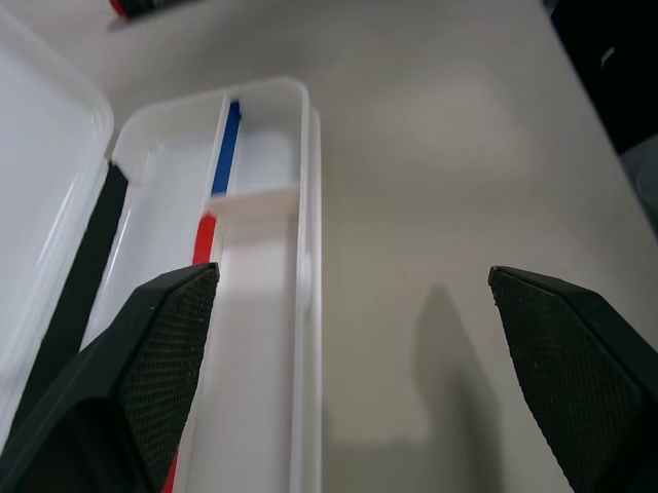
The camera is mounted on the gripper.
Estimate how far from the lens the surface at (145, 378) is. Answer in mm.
About 62 mm

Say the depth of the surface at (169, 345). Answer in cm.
About 7.0 cm

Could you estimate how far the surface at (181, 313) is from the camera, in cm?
About 7.7 cm

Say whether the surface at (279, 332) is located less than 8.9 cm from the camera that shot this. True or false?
False

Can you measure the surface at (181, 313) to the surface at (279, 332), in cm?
About 6.6 cm

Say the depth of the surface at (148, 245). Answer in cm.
About 17.7 cm

